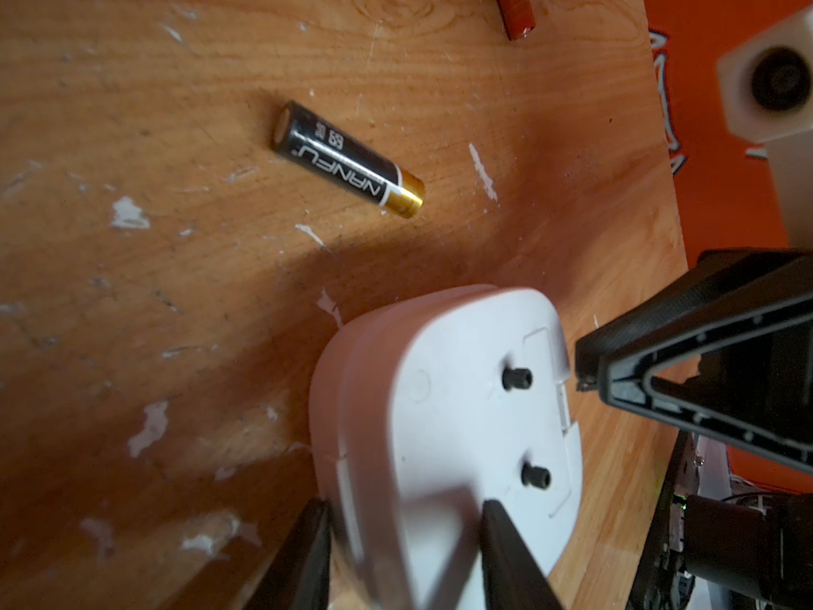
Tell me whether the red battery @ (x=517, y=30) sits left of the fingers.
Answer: no
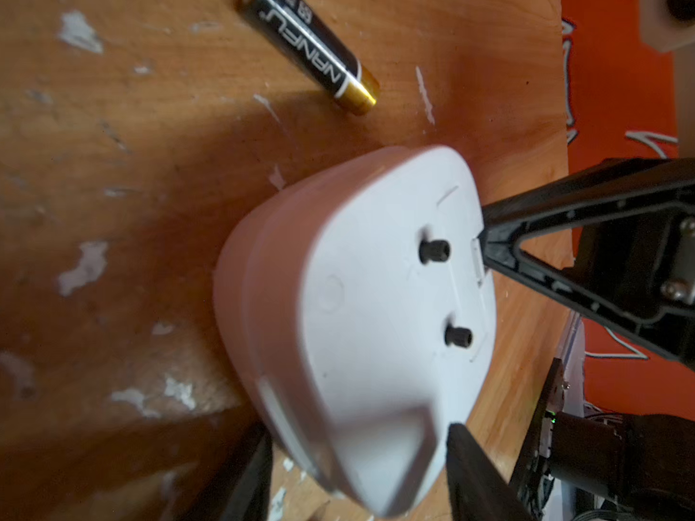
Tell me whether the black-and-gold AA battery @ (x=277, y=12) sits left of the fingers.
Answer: yes
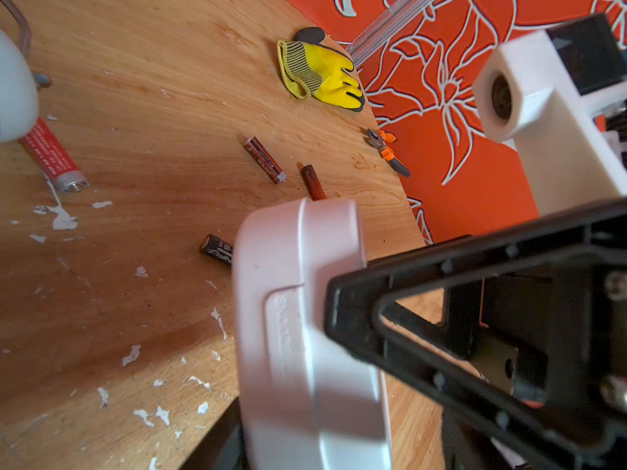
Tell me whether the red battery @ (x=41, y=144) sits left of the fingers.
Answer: yes
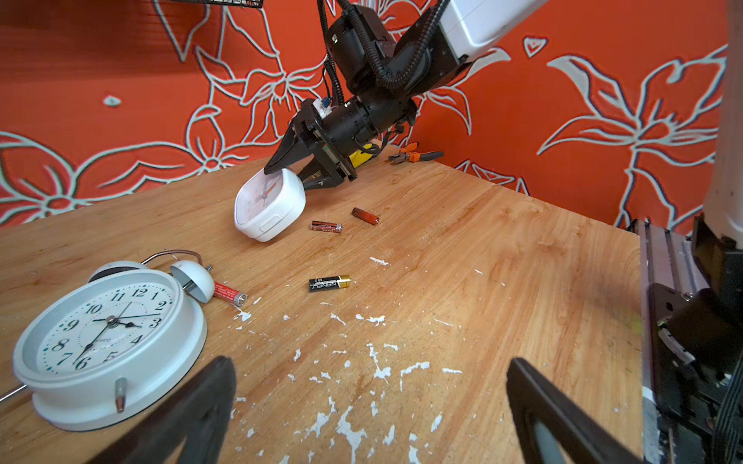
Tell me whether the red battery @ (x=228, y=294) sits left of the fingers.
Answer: yes
